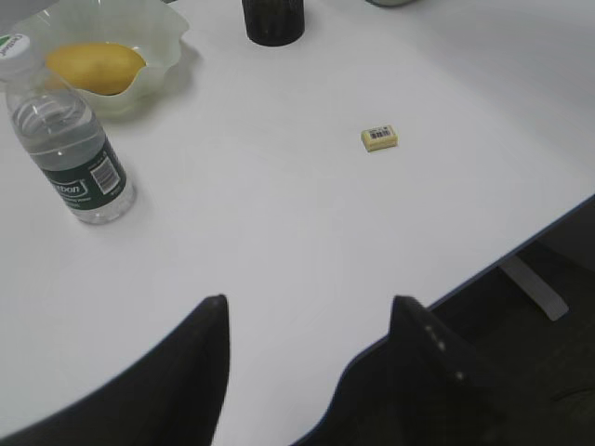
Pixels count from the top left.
### Suppose someone mistakenly exchanged the positions of the bottle located at (57,125) and the yellow eraser. Would the bottle located at (57,125) end up on the right or left of the yellow eraser from this camera's view?
Right.

### If this photo is mirrored horizontally, which side of the yellow eraser will the bottle located at (57,125) be on, right or left?
Right.

